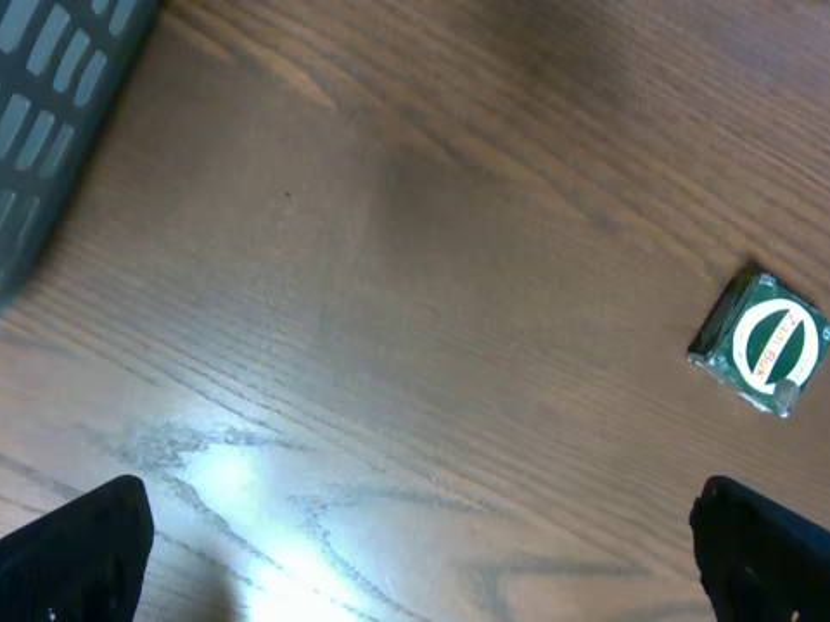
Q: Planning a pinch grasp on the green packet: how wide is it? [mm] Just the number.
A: 66
